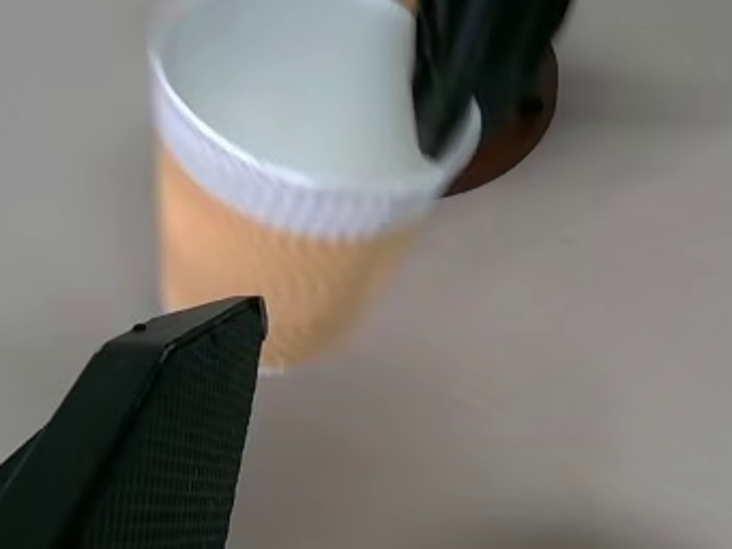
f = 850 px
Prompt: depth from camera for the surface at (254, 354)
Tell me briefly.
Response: In this image, the depth of the surface at (254, 354) is roughly 103 mm.

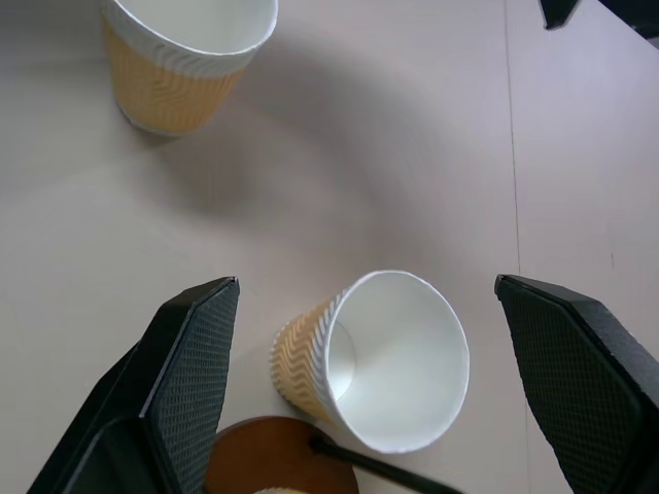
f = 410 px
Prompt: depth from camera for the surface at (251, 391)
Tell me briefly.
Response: In this image, the depth of the surface at (251, 391) is roughly 226 mm.

